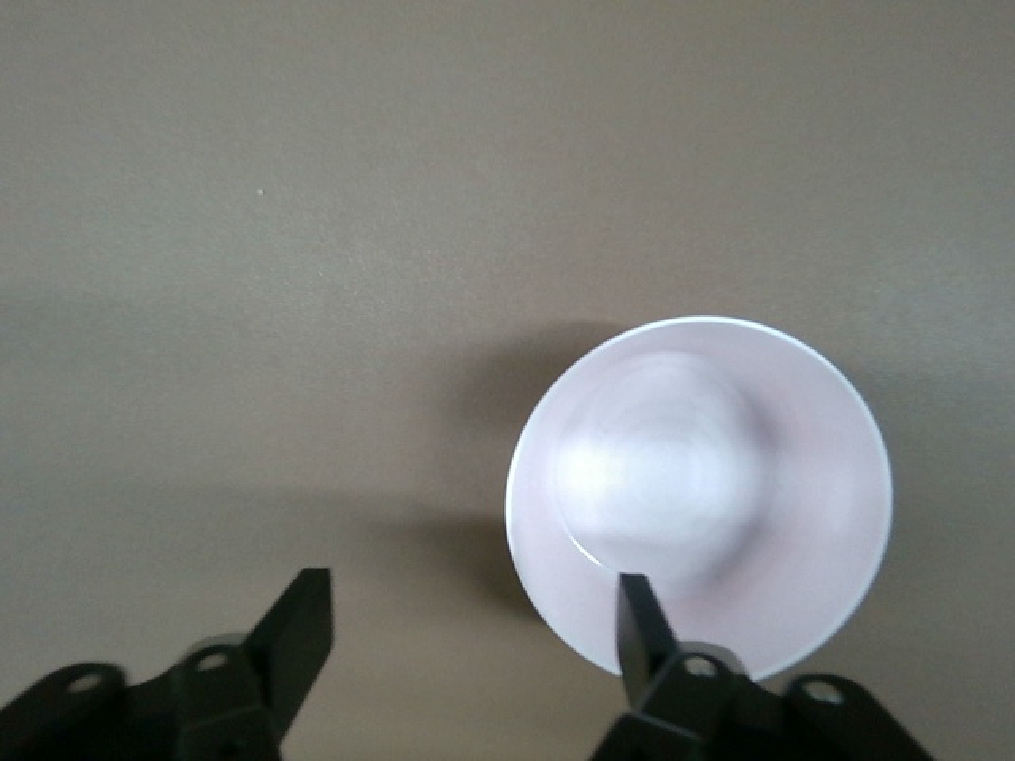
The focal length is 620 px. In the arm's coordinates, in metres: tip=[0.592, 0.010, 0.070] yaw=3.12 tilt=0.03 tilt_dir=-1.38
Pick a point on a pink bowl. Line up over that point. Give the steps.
Pink bowl: at (698, 498)
Going straight down, the gripper lands at: (487, 535)
Offset right in the picture ≈ 0.081 m
Offset up in the picture ≈ 0.015 m
Picture right, in the arm's axes = (cos(yaw), sin(yaw)) = (cos(3.12), sin(3.12)) = (-1.000, 0.022)
Picture up, in the arm's axes = (-sin(yaw), cos(yaw)) = (-0.022, -1.000)
Move = offset right × picture right + offset up × picture up = 0.081 × (-1.000, 0.022) + 0.015 × (-0.022, -1.000) = (-0.081, -0.013) m
Goal = tip + move = (0.592, 0.010) + (-0.081, -0.013) = (0.511, -0.003) m
Length of the move = √((-0.081)² + (-0.013)²) = 0.082 m
Lined up already (within 0.02 m)? 0.082 ≥ 0.02, so no
